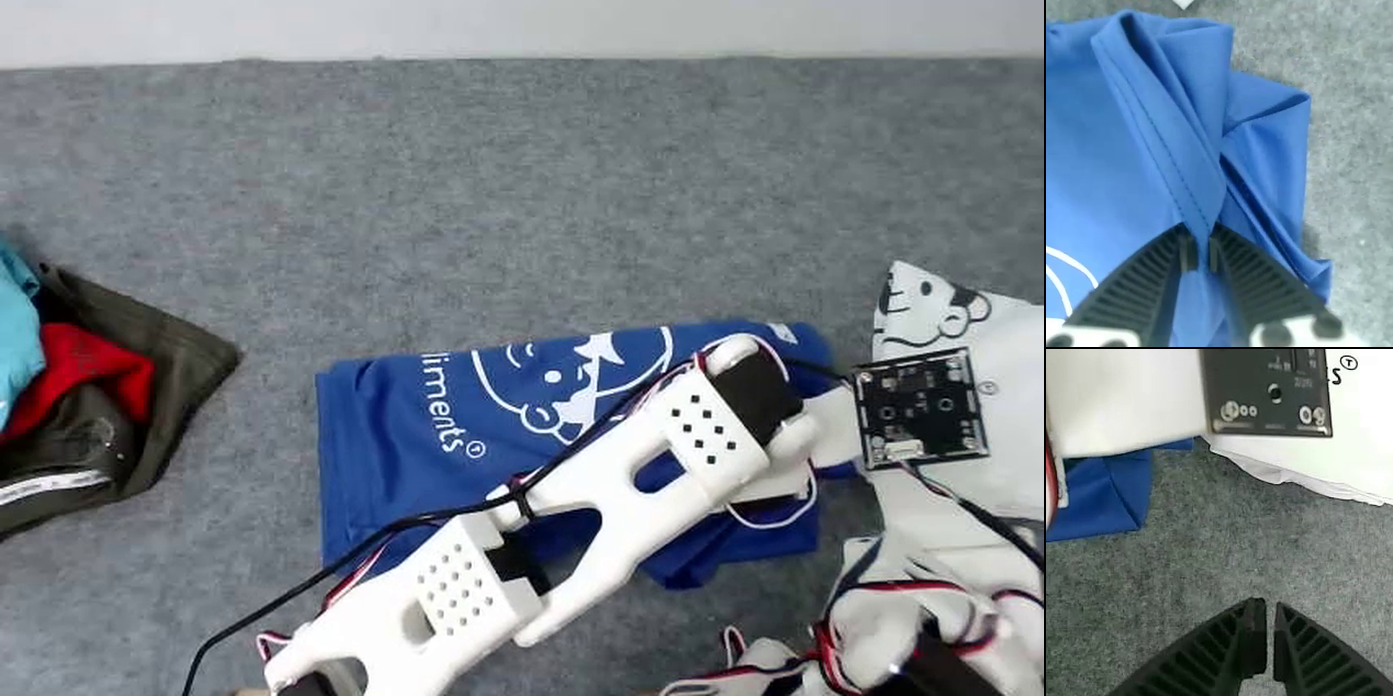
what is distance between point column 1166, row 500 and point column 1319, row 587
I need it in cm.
~11.1cm
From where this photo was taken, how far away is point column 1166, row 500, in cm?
~28.4cm
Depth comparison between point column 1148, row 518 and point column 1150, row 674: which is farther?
point column 1148, row 518
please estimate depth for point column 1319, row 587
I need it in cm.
~31.2cm
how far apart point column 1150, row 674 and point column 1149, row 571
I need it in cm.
~17.9cm
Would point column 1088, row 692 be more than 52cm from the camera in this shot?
no
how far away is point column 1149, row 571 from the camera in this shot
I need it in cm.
~27.8cm
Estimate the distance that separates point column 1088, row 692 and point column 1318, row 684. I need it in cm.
~19.1cm
